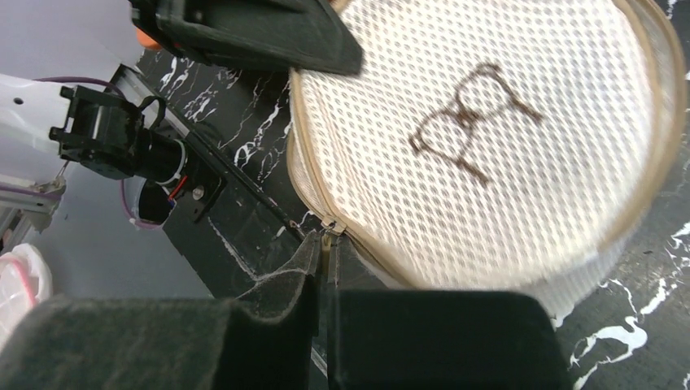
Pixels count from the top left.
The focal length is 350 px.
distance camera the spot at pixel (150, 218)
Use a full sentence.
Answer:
The spot at pixel (150, 218) appears at a camera distance of 49.6cm.
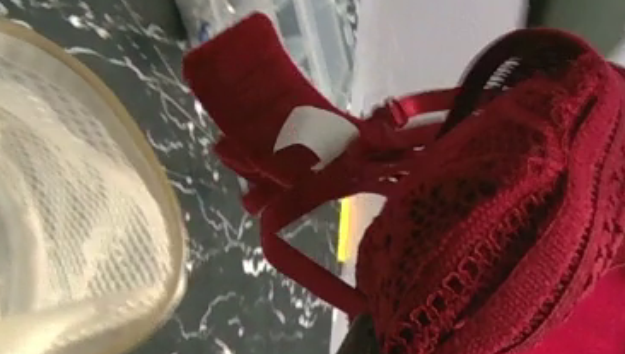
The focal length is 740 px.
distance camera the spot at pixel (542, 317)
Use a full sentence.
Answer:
The spot at pixel (542, 317) appears at a camera distance of 10.6cm.
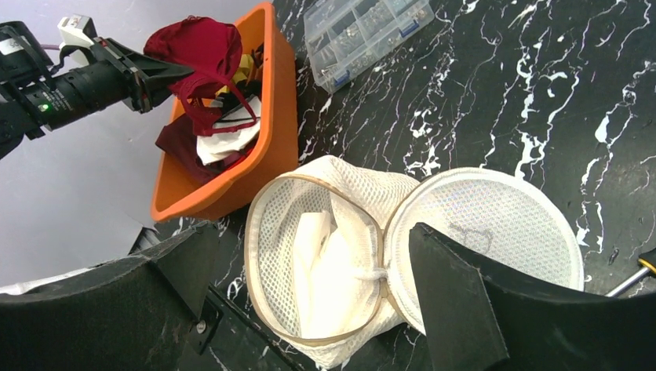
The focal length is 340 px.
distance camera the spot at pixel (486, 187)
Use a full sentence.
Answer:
The spot at pixel (486, 187) appears at a camera distance of 30.8cm.
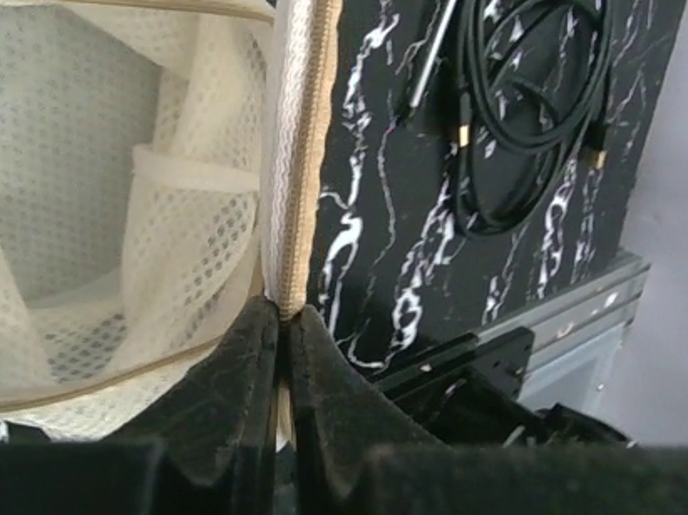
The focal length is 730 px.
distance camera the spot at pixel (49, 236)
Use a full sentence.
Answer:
The spot at pixel (49, 236) appears at a camera distance of 24.2cm.
